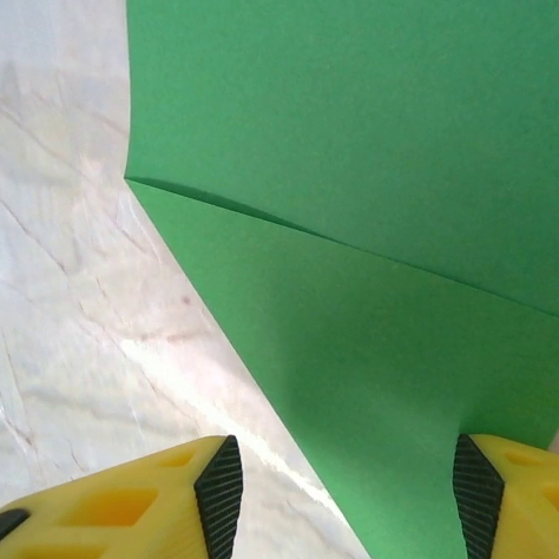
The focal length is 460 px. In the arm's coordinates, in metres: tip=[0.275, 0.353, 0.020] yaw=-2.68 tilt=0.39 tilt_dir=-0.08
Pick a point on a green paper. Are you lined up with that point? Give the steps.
Green paper: at (465, 140)
Where the gripper would land: (360, 436)
Offset right in the picture ≈ 0.019 m
Offset up in the picture ≈ 0.061 m
Picture right, in the arm's axes = (cos(yaw), sin(yaw)) = (cos(-2.68), sin(-2.68)) = (-0.895, -0.445)
Picture up, in the arm's axes = (-sin(yaw), cos(yaw)) = (0.445, -0.895)
Move = offset right × picture right + offset up × picture up = 0.019 × (-0.895, -0.445) + 0.061 × (0.445, -0.895) = (0.010, -0.063) m
Target = tip + move = (0.275, 0.353) + (0.010, -0.063) = (0.285, 0.290) m
Length of the move = √(0.010² + (-0.063)²) = 0.064 m
Lined up (within 0.02 m)? 0.064 ≥ 0.02, so no
